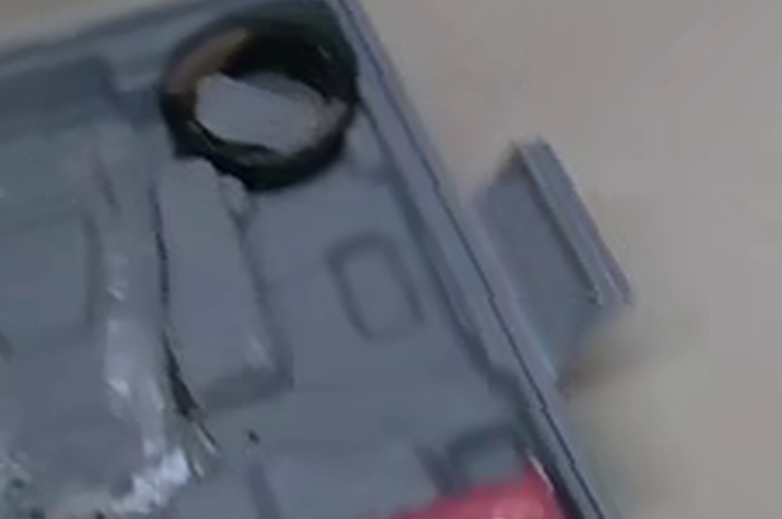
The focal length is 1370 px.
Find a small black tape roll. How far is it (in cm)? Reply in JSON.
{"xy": [278, 46], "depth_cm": 31.8}
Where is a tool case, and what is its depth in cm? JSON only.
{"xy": [202, 375], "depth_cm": 26.4}
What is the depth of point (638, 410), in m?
0.26
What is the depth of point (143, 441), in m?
0.26
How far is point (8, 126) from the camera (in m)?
0.31
